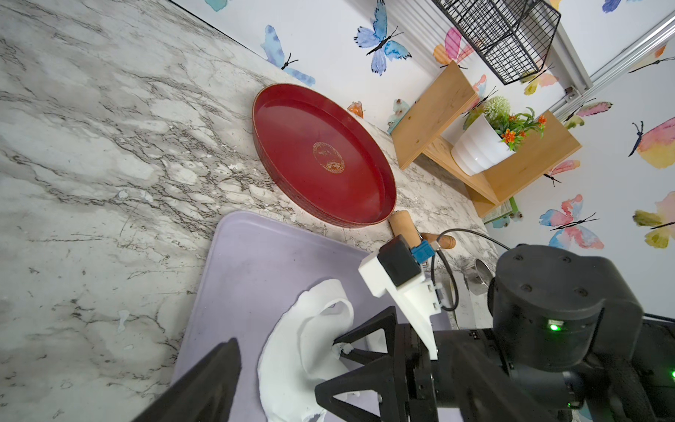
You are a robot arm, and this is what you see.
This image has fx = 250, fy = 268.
I want to know how far the point at (462, 248) is from the camera. I need it in mm.
=> 607
How far away does the dough at (289, 357) sit from the point where this was shot? I need it in mm.
=> 252
I'd like to know the distance between the point at (462, 248) and the dough at (289, 357). I need it in mm.
=> 507
Estimate the distance from the camera to the point at (387, 263). I need it in mm.
=> 199
For this image, is the point at (378, 102) less than 1000 mm away from the camera? Return a boolean.
=> True
Is the point at (141, 177) less than 100 mm from the camera? Return a boolean.
=> False
